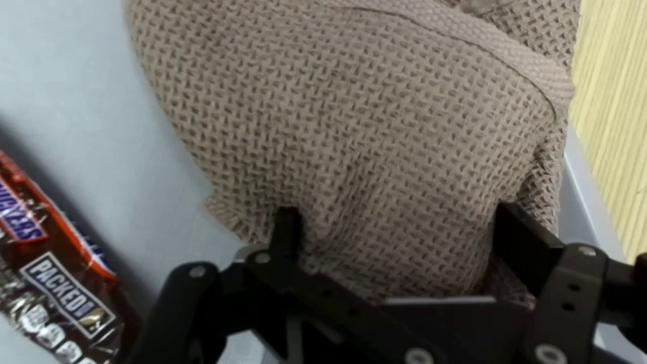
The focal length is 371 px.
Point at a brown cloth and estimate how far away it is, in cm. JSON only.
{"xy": [353, 126], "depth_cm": 14.1}
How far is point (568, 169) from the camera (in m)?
0.176
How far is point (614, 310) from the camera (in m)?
0.114
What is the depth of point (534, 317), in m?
0.081
